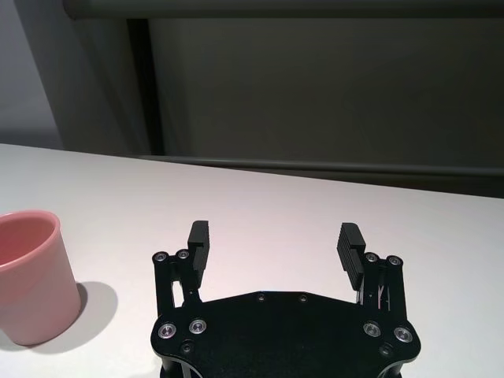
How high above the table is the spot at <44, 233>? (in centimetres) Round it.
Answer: 7
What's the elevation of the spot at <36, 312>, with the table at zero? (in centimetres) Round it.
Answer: 4
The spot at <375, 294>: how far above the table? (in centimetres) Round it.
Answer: 12
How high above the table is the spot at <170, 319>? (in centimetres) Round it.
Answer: 13
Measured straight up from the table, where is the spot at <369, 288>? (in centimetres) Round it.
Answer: 12
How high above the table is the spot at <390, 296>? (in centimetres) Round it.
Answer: 12
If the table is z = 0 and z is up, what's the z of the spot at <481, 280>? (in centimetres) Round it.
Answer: 0
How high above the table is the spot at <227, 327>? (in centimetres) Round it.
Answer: 13
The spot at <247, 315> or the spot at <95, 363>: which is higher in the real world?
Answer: spot at <247, 315>
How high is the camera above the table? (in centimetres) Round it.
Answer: 22
